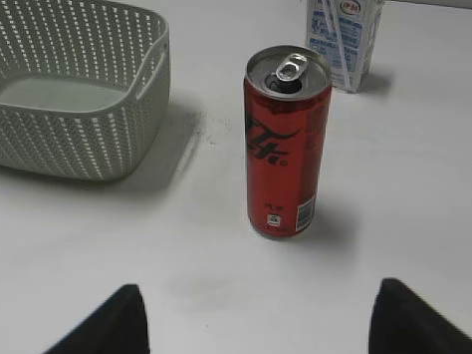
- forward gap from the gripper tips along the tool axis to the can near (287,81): 0.195 m.
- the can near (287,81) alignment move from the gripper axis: 0.019 m right, 0.029 m up.
